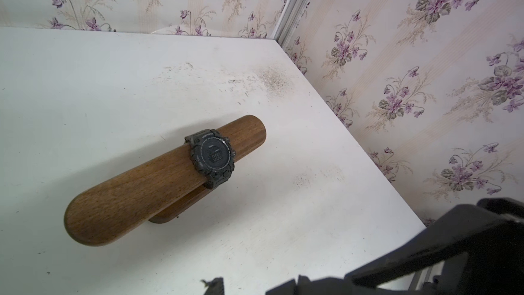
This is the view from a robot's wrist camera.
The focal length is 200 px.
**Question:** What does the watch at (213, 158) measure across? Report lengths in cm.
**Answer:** 5.0 centimetres

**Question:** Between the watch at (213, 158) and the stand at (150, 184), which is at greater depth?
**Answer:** The watch

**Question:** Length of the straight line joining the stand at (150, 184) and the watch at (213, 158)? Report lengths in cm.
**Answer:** 7.1 centimetres

